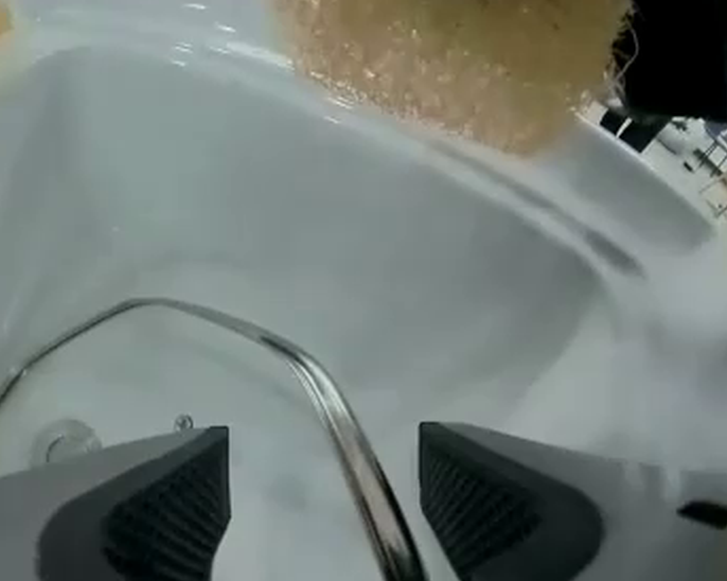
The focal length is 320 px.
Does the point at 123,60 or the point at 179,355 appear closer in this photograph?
the point at 123,60

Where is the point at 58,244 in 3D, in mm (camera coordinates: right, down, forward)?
(-203, -28, 158)

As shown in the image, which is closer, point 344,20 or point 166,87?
point 344,20

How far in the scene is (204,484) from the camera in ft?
0.23

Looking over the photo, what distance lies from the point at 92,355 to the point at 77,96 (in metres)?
0.17

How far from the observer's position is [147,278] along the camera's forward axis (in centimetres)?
20.8

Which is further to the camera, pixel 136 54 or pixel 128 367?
pixel 128 367

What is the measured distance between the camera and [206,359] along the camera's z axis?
206 millimetres

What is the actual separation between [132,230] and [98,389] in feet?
0.39

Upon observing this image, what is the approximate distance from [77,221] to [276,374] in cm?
17.6

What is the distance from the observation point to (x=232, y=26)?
11.5cm

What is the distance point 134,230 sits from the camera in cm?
19.3

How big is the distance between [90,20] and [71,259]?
0.533ft

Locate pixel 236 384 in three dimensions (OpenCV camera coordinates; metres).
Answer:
(-0.086, 0.066, 0.204)

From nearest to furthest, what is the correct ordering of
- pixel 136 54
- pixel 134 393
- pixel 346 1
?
1. pixel 346 1
2. pixel 136 54
3. pixel 134 393

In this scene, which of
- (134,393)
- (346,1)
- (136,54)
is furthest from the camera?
(134,393)

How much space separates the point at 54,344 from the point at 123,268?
7.9cm

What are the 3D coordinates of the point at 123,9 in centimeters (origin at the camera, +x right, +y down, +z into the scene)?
(-14.1, -16.9, 11.9)

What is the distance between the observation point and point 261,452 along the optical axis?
0.617 feet

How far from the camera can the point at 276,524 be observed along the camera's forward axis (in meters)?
0.17

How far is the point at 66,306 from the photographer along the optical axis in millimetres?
175

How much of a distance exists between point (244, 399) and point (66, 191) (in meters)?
0.18

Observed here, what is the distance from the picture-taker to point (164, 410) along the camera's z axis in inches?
7.41
